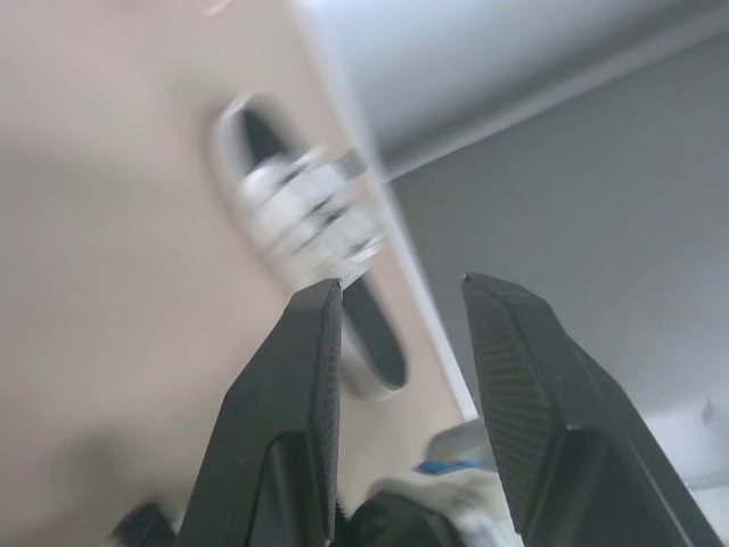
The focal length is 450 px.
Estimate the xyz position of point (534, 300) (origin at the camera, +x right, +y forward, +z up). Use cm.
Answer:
(3.0, 7.9, -0.5)

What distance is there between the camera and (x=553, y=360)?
6.6cm

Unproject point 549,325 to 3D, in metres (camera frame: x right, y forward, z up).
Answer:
(0.030, 0.073, -0.009)

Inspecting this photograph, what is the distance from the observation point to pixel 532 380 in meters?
0.065

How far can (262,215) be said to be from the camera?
0.289m

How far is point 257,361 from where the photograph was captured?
70 mm

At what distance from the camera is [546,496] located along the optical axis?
6.5 cm

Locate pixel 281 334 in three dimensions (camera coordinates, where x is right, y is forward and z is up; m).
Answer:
(-0.014, 0.075, -0.010)

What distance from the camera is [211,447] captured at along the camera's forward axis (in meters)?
0.061

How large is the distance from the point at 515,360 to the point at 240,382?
4.3 centimetres

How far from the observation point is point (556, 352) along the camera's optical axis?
68mm

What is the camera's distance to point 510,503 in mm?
77

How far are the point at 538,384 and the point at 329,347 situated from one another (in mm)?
32

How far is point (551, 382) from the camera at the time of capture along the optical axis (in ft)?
0.207
